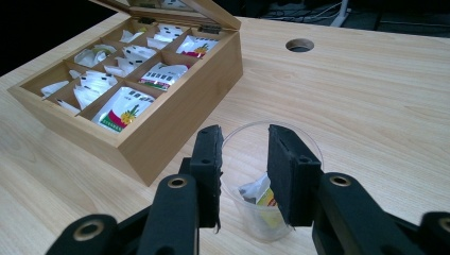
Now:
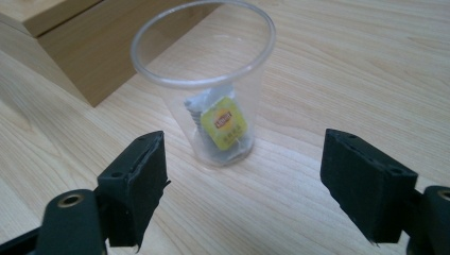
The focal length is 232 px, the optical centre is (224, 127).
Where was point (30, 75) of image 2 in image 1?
[84, 156]
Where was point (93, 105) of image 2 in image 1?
[148, 185]
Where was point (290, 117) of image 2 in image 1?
hidden
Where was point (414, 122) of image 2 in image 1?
[425, 189]
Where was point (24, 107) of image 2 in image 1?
[86, 189]
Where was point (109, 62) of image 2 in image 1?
[161, 147]
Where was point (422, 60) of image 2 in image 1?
[421, 128]
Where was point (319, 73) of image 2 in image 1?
[338, 145]
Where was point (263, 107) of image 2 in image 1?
hidden
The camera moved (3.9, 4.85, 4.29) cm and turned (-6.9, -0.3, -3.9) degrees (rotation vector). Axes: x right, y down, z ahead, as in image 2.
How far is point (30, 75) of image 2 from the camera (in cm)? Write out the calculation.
In image 1: (84, 156)
Lens distortion: small
Corrected for the turn = (84, 156) rotated by (6.9, 0.3, 3.9) degrees = (86, 118)
Disparity in x = 86 − 30 = 56 px
Pixels from centre = 86 − 224 = -138 px
Depth = (focal length × move right − pixels from centre × move ahead) / disparity = (232 × 3.9 − (-138) × 4.29) / 56 = (904.8 − (-592.02)) / 56 = 1496.82 / 56 = 26.7 cm
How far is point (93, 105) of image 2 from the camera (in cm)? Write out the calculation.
In image 1: (148, 185)
Lens distortion: small
Corrected for the turn = (148, 185) rotated by (6.9, 0.3, 3.9) degrees = (148, 151)
Disparity in x = 148 − 93 = 55 px
Pixels from centre = 148 − 224 = -76 px
Depth = (focal length × move right − pixels from centre × move ahead) / disparity = (232 × 3.9 − (-76) × 4.29) / 55 = (904.8 − (-326.04)) / 55 = 1230.84 / 55 = 22.4 cm
